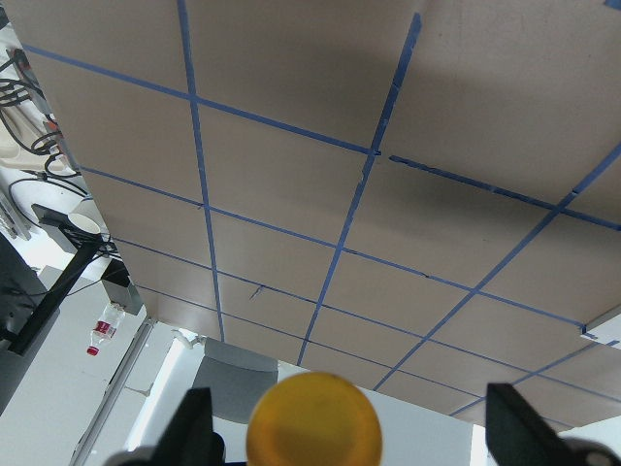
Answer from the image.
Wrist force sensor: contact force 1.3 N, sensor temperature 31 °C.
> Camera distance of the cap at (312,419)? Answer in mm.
approximately 123 millimetres
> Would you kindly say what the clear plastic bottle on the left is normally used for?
It is normally used for holding a drink or another liquid.
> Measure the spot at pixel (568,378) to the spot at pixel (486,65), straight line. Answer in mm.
approximately 759 millimetres
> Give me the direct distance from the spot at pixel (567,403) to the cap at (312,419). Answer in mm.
approximately 1124 millimetres
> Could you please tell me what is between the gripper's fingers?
A round orange object is between the gripper's fingers.
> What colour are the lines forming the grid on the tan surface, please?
Dark blue.
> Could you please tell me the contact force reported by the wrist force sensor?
The wrist force sensor reports a contact force of 1.3 N.
